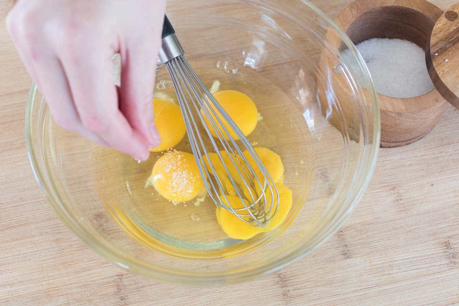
the metal whisk depth from viewpoint: 42.3 cm.
depth at the raw egg seen at x=235, y=112: 41.2 cm.
point-to-point distance the metal whisk seen at x=204, y=142–the point at x=38, y=258: 13.9 cm.
Euclidean the raw egg seen at x=235, y=112–the point at x=304, y=19: 7.9 cm.
the point at x=304, y=19 depth from viewpoint: 39.6 cm.
3D dist the point at x=334, y=153 to the point at x=382, y=22: 10.1 cm.
